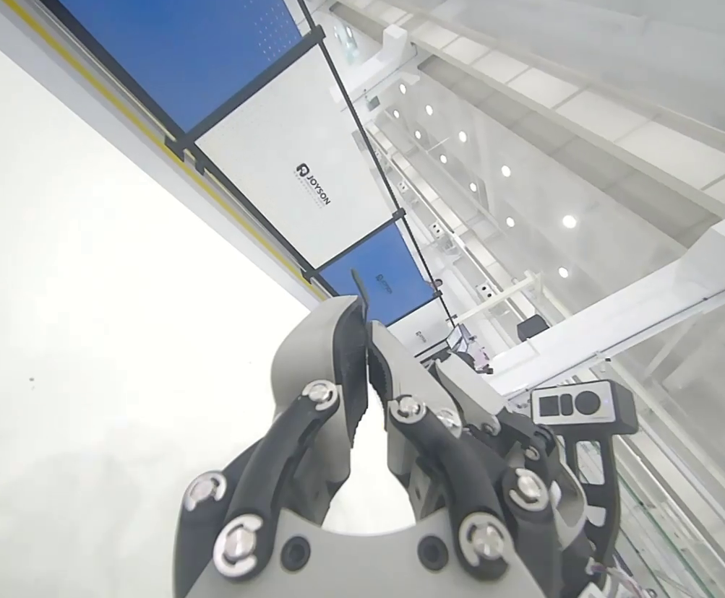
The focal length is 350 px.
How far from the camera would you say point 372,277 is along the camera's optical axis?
131.50 inches

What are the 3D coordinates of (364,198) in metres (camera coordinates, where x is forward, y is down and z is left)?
(2.601, -0.780, -0.019)

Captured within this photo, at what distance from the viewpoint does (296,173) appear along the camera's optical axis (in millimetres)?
2280

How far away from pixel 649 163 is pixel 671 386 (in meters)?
2.690

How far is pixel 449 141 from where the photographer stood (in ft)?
18.464

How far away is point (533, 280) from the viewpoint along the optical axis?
15.687 feet

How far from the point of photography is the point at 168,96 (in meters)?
1.882

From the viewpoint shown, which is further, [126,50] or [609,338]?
[609,338]

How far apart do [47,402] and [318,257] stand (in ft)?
9.056

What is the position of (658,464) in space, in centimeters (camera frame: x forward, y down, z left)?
(404.8, 214.3, -387.0)

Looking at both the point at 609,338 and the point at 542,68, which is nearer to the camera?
the point at 609,338

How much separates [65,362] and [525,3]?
5.140m

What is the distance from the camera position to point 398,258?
3253 millimetres

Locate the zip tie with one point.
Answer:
[360,287]

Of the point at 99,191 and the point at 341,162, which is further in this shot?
the point at 341,162

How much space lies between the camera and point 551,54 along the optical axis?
12.140 feet

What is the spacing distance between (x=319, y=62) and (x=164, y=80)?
33.36 inches

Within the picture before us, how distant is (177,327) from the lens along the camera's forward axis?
29.8cm
